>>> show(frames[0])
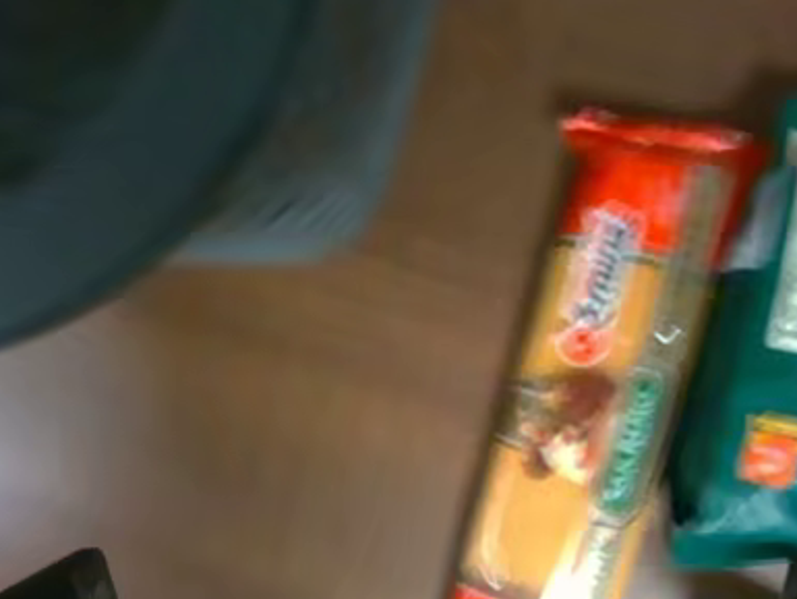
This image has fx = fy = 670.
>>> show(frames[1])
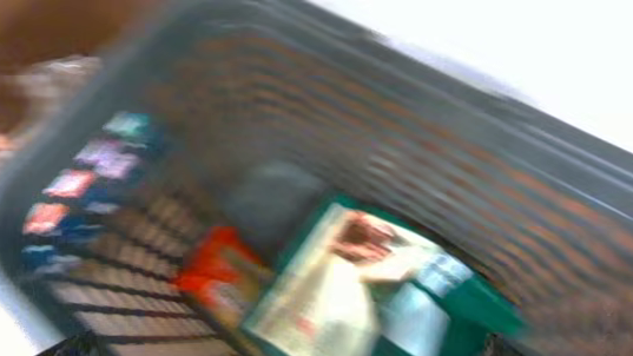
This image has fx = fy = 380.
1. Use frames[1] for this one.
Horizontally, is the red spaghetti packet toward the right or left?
left
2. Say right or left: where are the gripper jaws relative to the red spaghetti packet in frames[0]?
left
